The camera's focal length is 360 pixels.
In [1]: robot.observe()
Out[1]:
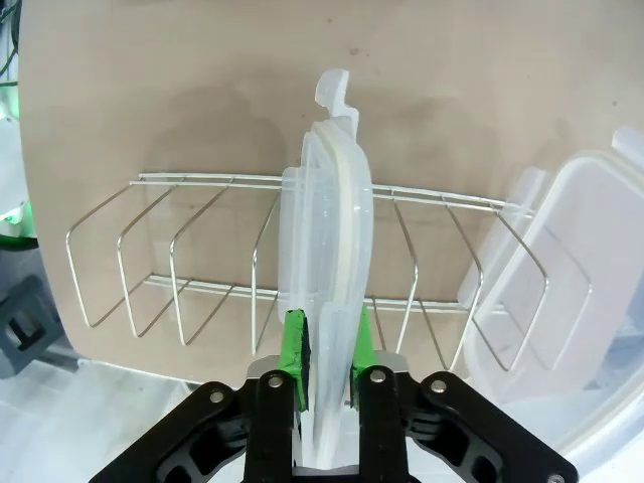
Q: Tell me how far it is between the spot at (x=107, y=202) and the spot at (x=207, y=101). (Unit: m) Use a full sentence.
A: The distance separating the spot at (x=107, y=202) and the spot at (x=207, y=101) is roughly 0.123 meters.
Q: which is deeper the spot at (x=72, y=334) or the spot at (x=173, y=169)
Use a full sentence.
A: Comparing the spot at (x=72, y=334) with the spot at (x=173, y=169), the object at greater depth is the spot at (x=72, y=334).
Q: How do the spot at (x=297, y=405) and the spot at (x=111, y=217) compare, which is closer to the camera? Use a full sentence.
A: Comparing the spot at (x=297, y=405) with the spot at (x=111, y=217), the nearer to the camera is the spot at (x=297, y=405).
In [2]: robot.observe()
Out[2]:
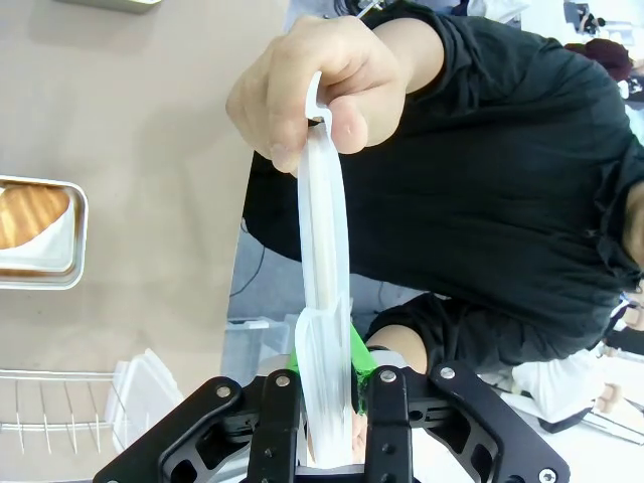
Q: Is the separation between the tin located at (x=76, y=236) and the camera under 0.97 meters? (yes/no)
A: yes
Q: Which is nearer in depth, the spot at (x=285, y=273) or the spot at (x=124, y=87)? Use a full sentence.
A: Between the spot at (x=285, y=273) and the spot at (x=124, y=87), the lens is nearest to the spot at (x=124, y=87).
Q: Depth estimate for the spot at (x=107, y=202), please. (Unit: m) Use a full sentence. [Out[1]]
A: The camera sees the spot at (x=107, y=202) at a depth of 0.267 meters.
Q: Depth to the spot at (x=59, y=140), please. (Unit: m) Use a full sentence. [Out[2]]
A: The distance between the lens and the spot at (x=59, y=140) is 0.371 meters.
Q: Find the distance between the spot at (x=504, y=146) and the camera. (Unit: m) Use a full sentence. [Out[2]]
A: Relative to the camera, the spot at (x=504, y=146) sits at a depth of 0.408 meters.
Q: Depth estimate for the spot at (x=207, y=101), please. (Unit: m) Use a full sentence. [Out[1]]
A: From where the picture was taken, the spot at (x=207, y=101) is about 0.230 meters away.
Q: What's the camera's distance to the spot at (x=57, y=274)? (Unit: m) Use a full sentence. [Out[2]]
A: Seen from the camera, the spot at (x=57, y=274) lies at a depth of 0.396 meters.
